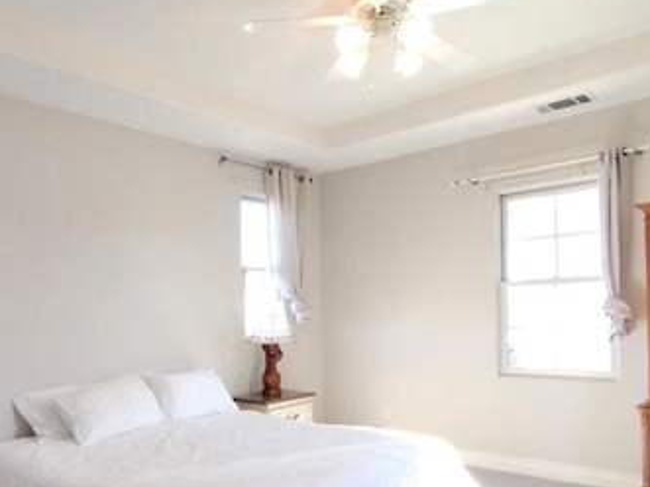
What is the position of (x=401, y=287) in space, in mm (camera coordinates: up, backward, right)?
(-410, -5179, 673)

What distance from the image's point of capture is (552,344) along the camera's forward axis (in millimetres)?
4369

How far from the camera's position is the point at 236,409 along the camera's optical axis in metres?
4.14

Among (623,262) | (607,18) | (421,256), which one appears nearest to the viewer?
(607,18)

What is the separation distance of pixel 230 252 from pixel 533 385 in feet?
8.57

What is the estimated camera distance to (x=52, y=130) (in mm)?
3855

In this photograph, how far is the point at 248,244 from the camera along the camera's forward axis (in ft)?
16.9

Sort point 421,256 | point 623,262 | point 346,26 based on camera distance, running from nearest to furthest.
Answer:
1. point 346,26
2. point 623,262
3. point 421,256

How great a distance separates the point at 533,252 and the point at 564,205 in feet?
1.32

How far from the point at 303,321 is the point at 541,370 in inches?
84.6

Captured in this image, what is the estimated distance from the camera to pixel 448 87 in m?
4.29

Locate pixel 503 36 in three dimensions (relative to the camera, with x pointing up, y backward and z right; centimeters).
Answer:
(115, -355, 101)

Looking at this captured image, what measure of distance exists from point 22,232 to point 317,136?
7.90ft

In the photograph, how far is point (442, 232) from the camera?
4962mm

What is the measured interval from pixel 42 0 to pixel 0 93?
0.84 metres

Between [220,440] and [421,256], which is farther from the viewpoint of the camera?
[421,256]

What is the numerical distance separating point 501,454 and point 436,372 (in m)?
0.84

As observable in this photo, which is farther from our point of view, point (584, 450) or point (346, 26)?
point (584, 450)

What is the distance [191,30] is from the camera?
3.37 m

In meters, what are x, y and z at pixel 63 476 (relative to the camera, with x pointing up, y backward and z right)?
(-1.06, -2.54, -1.19)

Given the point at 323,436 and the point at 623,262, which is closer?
the point at 323,436

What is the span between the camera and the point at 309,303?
5594 mm

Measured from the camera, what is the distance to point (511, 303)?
4.59 metres
